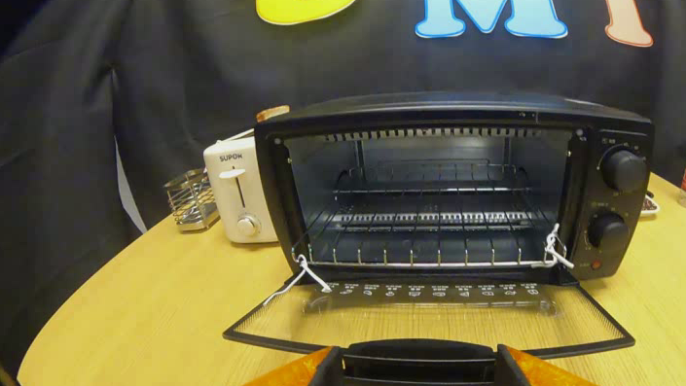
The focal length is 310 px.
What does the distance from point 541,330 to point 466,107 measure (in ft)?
0.69

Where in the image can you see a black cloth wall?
[86, 92]

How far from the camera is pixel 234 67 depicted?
0.68 metres

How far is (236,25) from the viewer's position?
0.64 metres

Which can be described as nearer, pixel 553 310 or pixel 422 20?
pixel 553 310

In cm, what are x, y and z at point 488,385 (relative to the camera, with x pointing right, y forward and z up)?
(6.4, 11.0, -10.6)

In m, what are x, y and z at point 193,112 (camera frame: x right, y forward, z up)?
(-0.414, 0.742, 0.249)

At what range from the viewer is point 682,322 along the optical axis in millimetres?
123

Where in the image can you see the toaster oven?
[455,190]

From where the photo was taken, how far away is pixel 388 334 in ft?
0.75

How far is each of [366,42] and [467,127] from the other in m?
0.52

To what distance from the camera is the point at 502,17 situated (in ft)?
1.67

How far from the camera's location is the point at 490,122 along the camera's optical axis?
0.644 ft

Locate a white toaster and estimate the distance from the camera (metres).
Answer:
(236, 190), 0.379 metres

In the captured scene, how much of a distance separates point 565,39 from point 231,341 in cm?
83.4

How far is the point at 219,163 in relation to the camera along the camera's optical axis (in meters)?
0.37

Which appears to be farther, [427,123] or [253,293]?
[253,293]

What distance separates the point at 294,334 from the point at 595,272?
0.931 feet

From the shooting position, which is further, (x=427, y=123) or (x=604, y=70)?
(x=604, y=70)

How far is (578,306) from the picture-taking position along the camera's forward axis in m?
0.20
